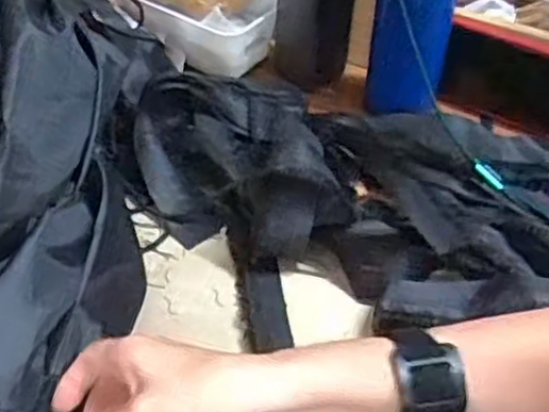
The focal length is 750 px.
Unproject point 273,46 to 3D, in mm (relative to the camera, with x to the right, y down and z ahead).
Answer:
(-1, -147, 687)

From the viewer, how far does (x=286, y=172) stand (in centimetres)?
50.6

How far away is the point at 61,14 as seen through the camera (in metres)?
0.49

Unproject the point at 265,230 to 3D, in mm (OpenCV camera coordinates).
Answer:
(-7, 16, 513)

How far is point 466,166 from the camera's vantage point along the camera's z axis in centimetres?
59.9

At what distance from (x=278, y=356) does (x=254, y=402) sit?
0.090ft

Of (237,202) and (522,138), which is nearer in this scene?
(237,202)

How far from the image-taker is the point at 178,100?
23.59 inches

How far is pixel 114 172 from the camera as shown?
0.59m

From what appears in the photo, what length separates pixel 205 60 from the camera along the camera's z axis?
2.239ft

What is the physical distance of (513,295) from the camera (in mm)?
504

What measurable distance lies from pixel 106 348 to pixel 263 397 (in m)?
0.10

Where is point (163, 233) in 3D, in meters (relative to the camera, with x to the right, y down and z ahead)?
(-0.085, 0.021, 0.572)

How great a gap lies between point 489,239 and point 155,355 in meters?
0.25

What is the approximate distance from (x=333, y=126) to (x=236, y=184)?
0.317 ft

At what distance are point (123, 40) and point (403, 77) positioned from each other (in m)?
0.24

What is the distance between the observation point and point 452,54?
70.0 cm

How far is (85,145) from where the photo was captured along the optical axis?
0.49 meters

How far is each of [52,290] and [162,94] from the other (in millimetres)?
208
